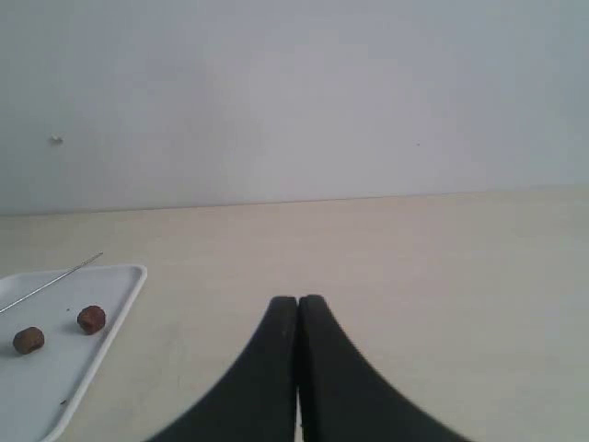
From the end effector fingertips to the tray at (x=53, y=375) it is 37.2 cm.
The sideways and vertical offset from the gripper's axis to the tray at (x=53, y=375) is 20.9 cm left and 20.9 cm down.
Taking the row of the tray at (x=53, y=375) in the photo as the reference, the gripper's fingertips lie above it.
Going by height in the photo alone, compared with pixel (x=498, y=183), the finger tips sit lower.
